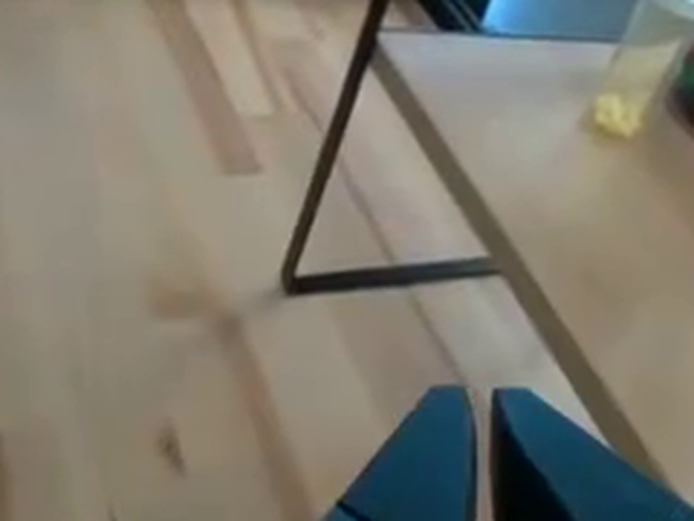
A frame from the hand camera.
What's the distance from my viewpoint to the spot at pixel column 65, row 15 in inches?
22.7 inches.
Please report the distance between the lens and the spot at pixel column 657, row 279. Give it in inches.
11.5 inches.
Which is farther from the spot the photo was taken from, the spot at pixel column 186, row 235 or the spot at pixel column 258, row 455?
The spot at pixel column 186, row 235.
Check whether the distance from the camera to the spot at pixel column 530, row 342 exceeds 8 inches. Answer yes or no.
Yes.
